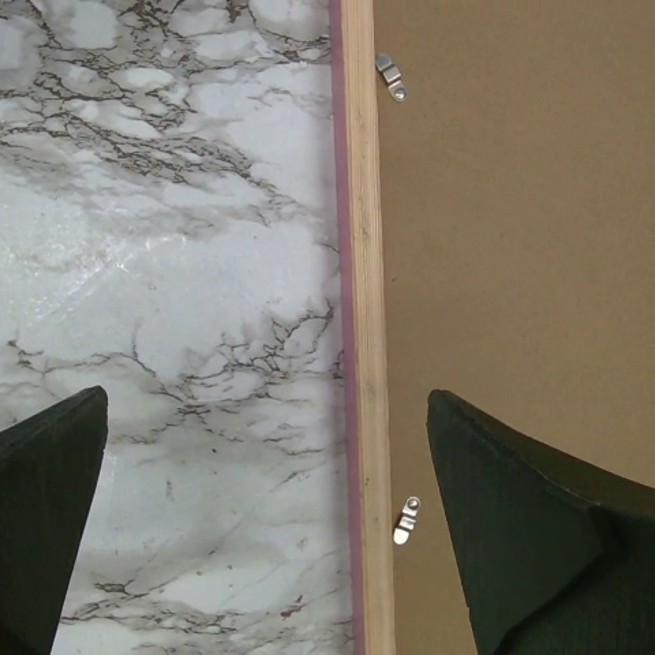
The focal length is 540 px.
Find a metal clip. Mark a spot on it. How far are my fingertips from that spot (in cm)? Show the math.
Where the fingertips would meet: at (266, 402), depth ~ 14.9 cm
Metal clip: at (405, 524), depth ~ 26.9 cm
Forward = object depth - fingertip depth = 26.9 - 14.9 = 12.0 cm
Right of the fingertips ~ 6.5 cm
Down from the fingertips ~ 7.7 cm
Total distance = sqrt(forward**2 + right**2 + down**2) = sqrt(12.0**2 + 6.5**2 + 7.7**2) = 15.7 cm
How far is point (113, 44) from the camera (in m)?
0.237
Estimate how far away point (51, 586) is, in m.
0.113
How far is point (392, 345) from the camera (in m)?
0.266
